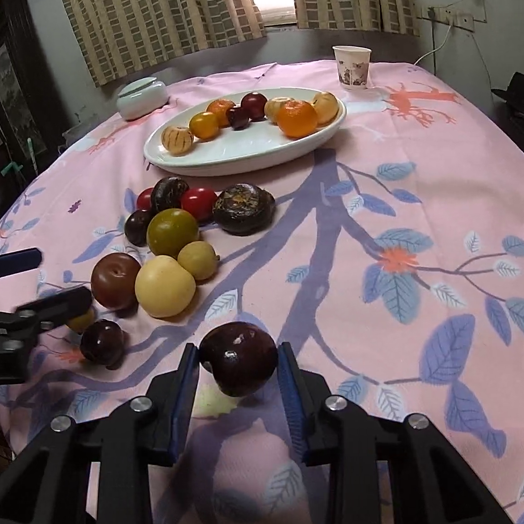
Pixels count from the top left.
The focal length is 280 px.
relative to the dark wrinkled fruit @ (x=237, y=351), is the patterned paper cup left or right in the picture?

right

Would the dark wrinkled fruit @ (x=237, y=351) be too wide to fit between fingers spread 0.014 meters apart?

yep

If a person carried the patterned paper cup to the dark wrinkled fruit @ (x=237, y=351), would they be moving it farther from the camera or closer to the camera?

closer

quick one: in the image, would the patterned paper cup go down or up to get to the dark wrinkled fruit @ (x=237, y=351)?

down

